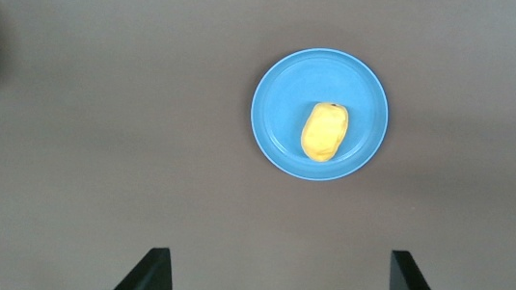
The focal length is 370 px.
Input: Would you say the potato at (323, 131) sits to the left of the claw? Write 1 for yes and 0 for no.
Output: 0
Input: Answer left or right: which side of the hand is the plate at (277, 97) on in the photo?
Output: left
